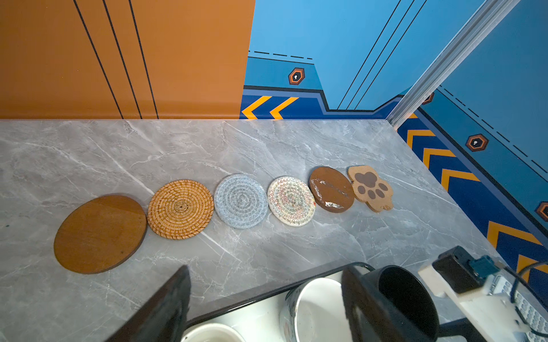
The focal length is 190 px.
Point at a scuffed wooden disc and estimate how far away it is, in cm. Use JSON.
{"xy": [330, 185], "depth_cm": 43.8}
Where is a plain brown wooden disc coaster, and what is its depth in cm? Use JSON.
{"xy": [100, 236], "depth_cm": 28.0}
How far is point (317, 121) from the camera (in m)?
0.59
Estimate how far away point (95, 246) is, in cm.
27.2
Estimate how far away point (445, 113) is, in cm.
59.2
